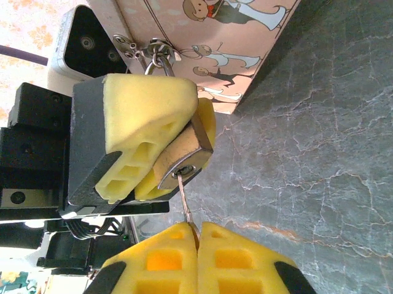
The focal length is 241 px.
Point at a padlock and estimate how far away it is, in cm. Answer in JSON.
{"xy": [184, 150], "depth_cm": 9.2}
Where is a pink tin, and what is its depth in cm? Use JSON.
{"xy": [245, 36], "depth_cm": 11.1}
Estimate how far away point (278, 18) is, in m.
0.10
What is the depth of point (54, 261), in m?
0.37
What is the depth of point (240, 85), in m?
0.16
